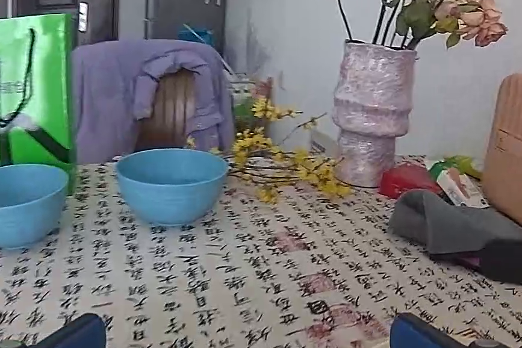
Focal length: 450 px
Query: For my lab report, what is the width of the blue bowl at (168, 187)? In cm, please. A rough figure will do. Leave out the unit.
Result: 13
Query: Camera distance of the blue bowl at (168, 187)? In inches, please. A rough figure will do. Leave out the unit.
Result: 20
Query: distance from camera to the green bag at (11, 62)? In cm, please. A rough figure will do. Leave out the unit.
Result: 55
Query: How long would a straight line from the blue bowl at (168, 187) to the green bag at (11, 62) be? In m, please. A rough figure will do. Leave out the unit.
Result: 0.30
